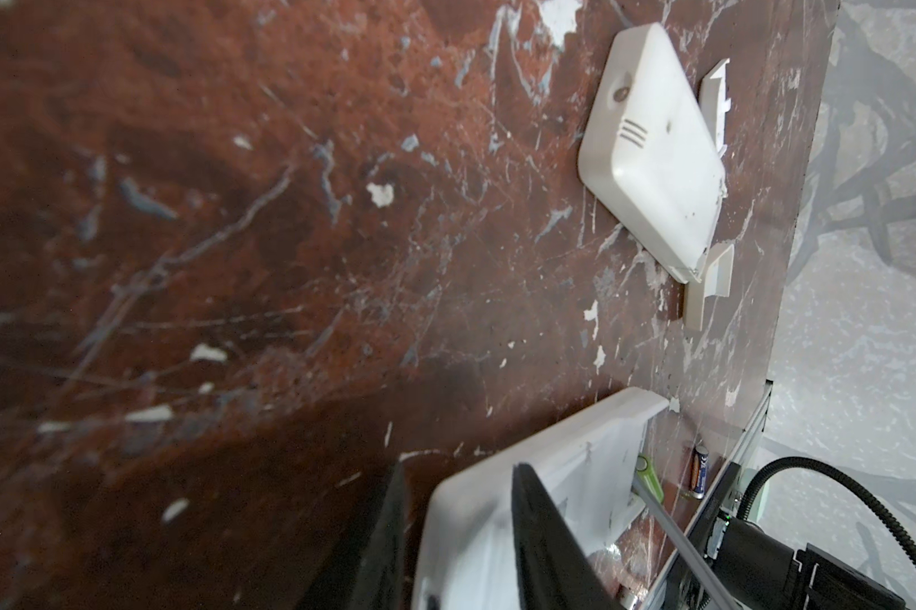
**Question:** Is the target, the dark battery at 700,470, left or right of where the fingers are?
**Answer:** Right

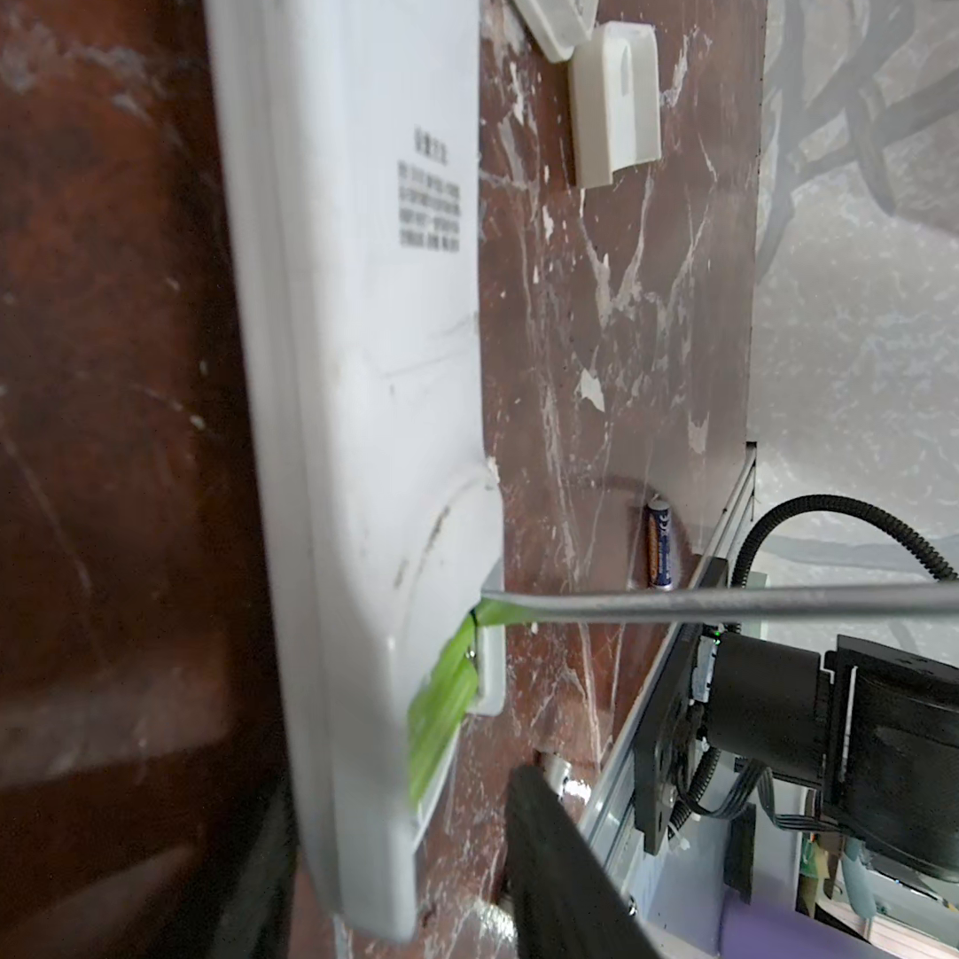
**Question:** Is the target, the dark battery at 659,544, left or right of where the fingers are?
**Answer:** Right

